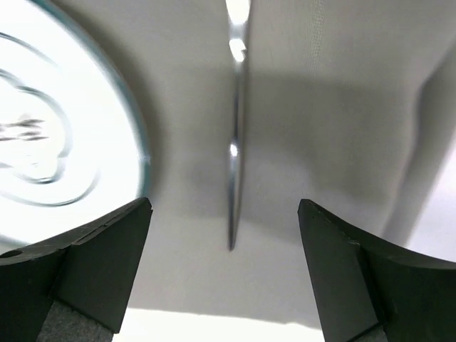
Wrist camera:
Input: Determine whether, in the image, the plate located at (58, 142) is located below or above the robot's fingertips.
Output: Above.
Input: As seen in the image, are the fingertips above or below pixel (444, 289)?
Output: Above.
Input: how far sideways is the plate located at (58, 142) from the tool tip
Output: Left 106 millimetres.
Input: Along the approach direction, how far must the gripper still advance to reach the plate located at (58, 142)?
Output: 44 millimetres.
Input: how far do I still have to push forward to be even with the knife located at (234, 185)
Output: 25 millimetres.
